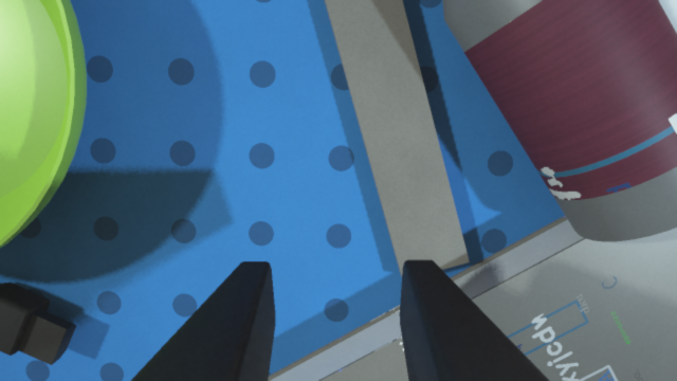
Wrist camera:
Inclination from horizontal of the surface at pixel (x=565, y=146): 54 degrees
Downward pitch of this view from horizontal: 82 degrees
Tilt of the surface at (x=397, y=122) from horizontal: 0 degrees
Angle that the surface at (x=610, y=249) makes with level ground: 0 degrees
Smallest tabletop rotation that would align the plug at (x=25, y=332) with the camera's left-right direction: 26 degrees
